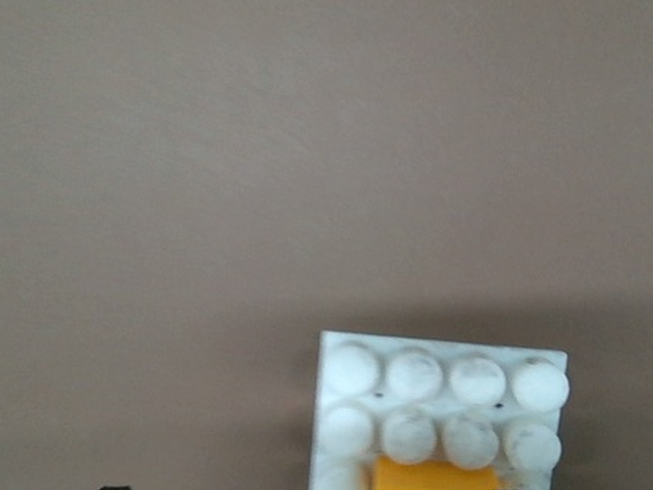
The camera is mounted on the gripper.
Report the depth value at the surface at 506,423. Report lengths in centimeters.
~31.2 cm
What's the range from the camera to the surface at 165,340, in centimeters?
~32.7 cm
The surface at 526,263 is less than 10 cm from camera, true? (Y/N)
N
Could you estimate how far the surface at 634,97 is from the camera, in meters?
~0.306 m
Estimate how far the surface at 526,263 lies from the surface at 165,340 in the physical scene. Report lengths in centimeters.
~19.6 cm
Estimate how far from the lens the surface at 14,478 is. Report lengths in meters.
~0.335 m
